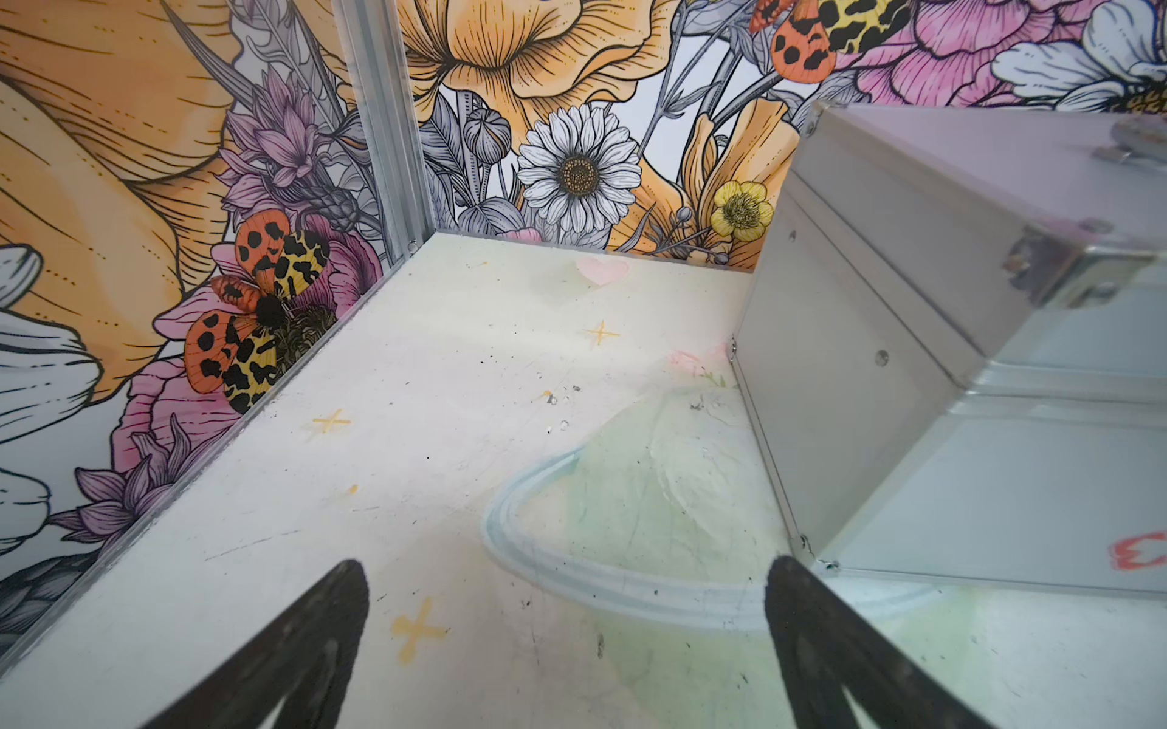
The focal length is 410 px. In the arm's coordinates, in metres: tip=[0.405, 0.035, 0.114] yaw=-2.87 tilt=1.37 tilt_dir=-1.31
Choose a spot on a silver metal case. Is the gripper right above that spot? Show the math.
Silver metal case: at (947, 355)
Spot straight below the gripper: (559, 715)
Offset right in the picture ≈ 0.116 m
Offset up in the picture ≈ 0.053 m
Picture right, in the arm's axes = (cos(yaw), sin(yaw)) = (cos(-2.87), sin(-2.87)) = (-0.963, -0.268)
Picture up, in the arm's axes = (-sin(yaw), cos(yaw)) = (0.268, -0.963)
Move = offset right · picture right + offset up · picture up = 0.116 · (-0.963, -0.268) + 0.053 · (0.268, -0.963) = (-0.098, -0.082) m
Goal = tip + move = (0.405, 0.035) + (-0.098, -0.082) = (0.307, -0.047) m
Distance to move = √((-0.098)² + (-0.082)²) = 0.128 m
Lined up (within 0.02 m)? 0.128 ≥ 0.02, so no
